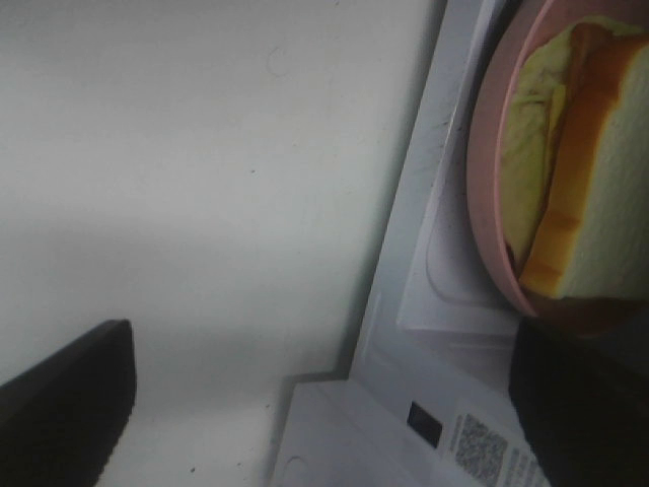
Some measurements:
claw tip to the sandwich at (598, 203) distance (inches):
7.9
